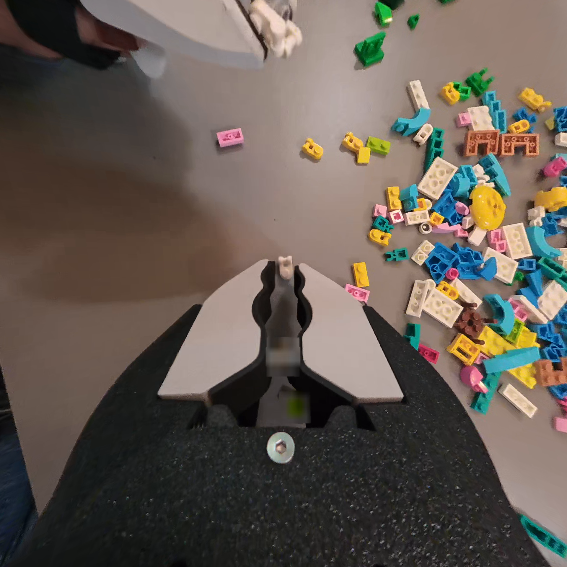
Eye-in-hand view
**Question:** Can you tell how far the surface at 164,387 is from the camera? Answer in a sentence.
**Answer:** The depth of the surface at 164,387 is 6.4 centimeters.

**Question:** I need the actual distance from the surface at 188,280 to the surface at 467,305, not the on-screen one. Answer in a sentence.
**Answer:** The surface at 188,280 and the surface at 467,305 sit about 18.2 centimeters from each other.

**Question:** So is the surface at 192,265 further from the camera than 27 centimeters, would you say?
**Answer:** No.

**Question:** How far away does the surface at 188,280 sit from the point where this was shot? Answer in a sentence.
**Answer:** The estimated depth of the surface at 188,280 from the camera is 14.9 centimeters.

